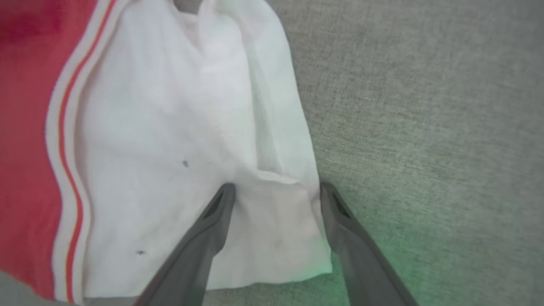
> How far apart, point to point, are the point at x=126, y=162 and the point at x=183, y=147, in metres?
0.030
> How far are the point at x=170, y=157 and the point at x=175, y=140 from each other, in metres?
0.009
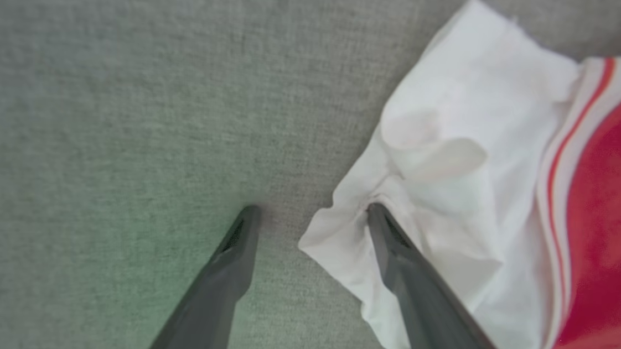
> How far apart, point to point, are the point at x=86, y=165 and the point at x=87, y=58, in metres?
0.030
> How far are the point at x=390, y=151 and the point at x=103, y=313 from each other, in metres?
0.115
